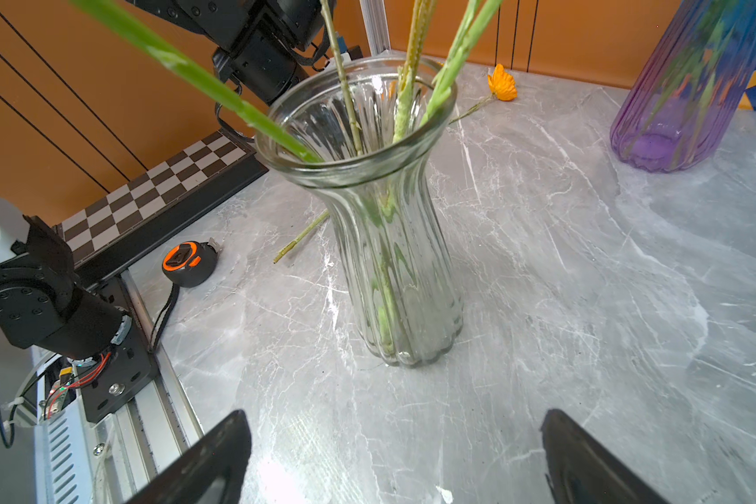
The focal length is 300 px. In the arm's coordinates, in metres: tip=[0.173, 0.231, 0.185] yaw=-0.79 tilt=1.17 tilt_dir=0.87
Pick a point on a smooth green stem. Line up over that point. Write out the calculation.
Smooth green stem: at (216, 92)
Spot straight below the gripper: (438, 477)
Gap right in the image ≈ -0.031 m
Gap up in the image ≈ 0.061 m
Image right, in the arm's axes = (cos(yaw), sin(yaw)) = (cos(-0.79), sin(-0.79)) = (0.704, -0.710)
Image up, in the arm's axes = (-sin(yaw), cos(yaw)) = (0.710, 0.704)
Move = gap right · image right + gap up · image up = -0.031 · (0.704, -0.710) + 0.061 · (0.710, 0.704) = (0.021, 0.065) m
New position = tip + move = (0.173, 0.231) + (0.021, 0.065) = (0.194, 0.296) m
Length of the move = √(0.021² + 0.065²) = 0.068 m
Already lined up (within 0.02 m)? 0.068 ≥ 0.02, so no
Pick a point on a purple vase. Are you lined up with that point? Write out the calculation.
Purple vase: at (676, 112)
Spot straight below the gripper: (438, 477)
Gap right in the image ≈ 0.296 m
Gap up in the image ≈ 0.293 m
Image right, in the arm's axes = (cos(yaw), sin(yaw)) = (cos(-0.79), sin(-0.79)) = (0.704, -0.710)
Image up, in the arm's axes = (-sin(yaw), cos(yaw)) = (0.710, 0.704)
Move = gap right · image right + gap up · image up = 0.296 · (0.704, -0.710) + 0.293 · (0.710, 0.704) = (0.416, -0.004) m
New position = tip + move = (0.173, 0.231) + (0.416, -0.004) = (0.589, 0.227) m
Length of the move = √(0.416² + (-0.004)²) = 0.416 m
Lined up (within 0.02 m)? 0.416 ≥ 0.02, so no
